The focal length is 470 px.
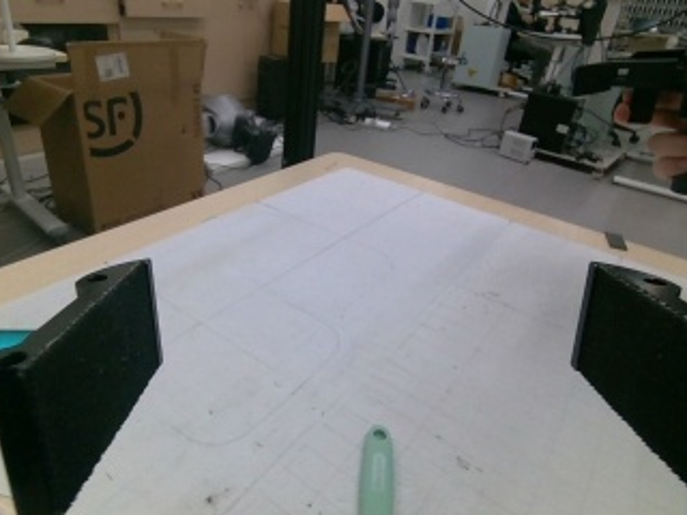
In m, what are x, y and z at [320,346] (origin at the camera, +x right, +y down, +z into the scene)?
(-0.018, 0.068, 0.358)

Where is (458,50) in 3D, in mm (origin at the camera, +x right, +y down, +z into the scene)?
(1138, -2065, 4689)

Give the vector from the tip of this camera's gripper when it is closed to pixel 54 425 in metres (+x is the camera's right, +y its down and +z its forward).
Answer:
(-0.040, 0.014, -0.058)

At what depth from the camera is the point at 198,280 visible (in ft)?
1.37

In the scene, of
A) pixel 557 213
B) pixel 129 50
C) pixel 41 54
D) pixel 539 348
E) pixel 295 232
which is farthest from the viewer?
pixel 557 213

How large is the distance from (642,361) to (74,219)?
1946 mm

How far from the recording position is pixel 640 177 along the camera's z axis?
284.2 centimetres

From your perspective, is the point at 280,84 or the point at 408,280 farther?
the point at 280,84

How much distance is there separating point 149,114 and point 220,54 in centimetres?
160.7

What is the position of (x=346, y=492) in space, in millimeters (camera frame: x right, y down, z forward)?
(1, 129, 256)

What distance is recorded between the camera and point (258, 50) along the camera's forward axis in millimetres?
3279

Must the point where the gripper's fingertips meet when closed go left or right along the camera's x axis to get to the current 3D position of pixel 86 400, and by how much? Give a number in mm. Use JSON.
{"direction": "left", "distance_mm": 40}

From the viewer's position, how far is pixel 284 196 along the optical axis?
0.61 metres

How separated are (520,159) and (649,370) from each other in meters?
3.10

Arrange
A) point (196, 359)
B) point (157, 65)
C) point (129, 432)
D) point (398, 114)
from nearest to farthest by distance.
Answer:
point (129, 432)
point (196, 359)
point (157, 65)
point (398, 114)

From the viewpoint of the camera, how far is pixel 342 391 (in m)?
0.32

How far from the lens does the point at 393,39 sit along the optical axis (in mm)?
4301

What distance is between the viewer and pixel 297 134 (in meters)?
1.52

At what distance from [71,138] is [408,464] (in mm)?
1632

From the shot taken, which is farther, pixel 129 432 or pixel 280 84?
pixel 280 84

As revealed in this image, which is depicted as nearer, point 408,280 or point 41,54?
point 408,280

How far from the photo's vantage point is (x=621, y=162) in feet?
10.20

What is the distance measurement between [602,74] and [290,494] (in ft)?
1.25

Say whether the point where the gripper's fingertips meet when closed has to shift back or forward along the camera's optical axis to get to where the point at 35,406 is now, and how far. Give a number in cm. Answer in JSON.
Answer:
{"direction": "back", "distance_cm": 6.1}

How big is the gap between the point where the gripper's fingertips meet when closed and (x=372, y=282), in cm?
33.7

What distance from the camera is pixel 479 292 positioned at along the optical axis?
454 mm

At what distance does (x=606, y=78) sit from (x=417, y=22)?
4837mm
